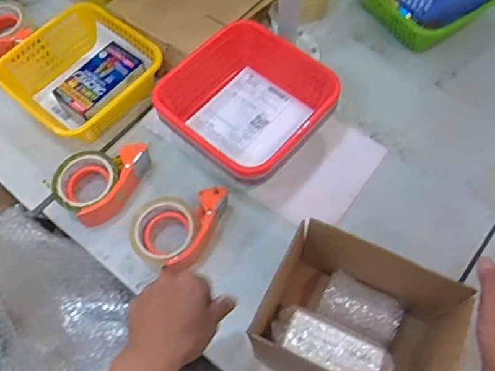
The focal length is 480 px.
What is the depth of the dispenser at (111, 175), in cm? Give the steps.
Edge pixels: (56, 171), (147, 171)
Actual size ≈ 14.2 cm
Size in the image = 147 − 56 = 91 px
Depth = focal length × actual size ÷ size in the image = 480 × 14.2 ÷ 91 = 74.9 cm
